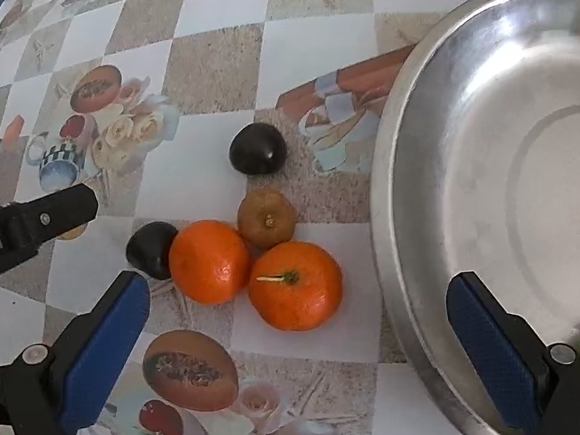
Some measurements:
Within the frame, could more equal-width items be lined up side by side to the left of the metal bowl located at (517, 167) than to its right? Yes.
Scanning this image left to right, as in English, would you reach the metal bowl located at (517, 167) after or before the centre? After.
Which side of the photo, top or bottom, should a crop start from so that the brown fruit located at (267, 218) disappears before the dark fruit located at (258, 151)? Bottom.
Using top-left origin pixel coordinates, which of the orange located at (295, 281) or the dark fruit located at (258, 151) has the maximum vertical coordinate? The orange.
